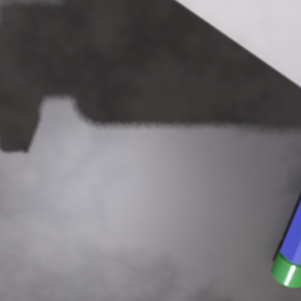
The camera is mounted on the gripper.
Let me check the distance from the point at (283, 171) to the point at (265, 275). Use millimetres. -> 38
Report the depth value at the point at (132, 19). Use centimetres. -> 12.5
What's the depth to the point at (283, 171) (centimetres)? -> 13.7
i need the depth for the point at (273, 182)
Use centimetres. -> 13.8
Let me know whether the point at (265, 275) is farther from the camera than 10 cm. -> Yes
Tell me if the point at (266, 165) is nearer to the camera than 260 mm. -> Yes
